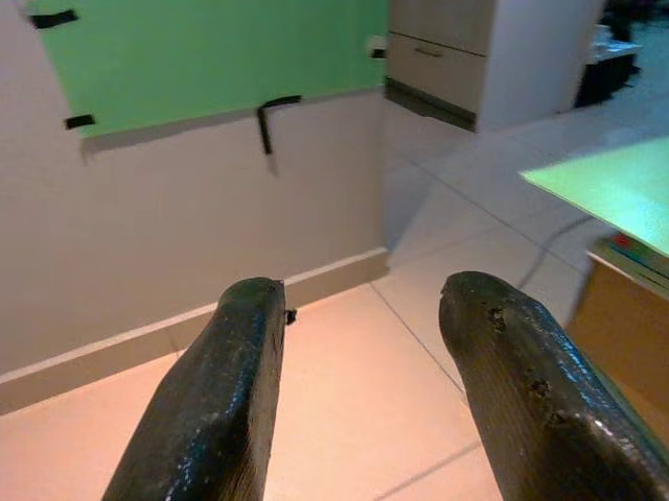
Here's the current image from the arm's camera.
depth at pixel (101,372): 97.7 centimeters
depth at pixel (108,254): 86.1 centimeters
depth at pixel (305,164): 93.8 centimeters
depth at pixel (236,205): 92.1 centimeters
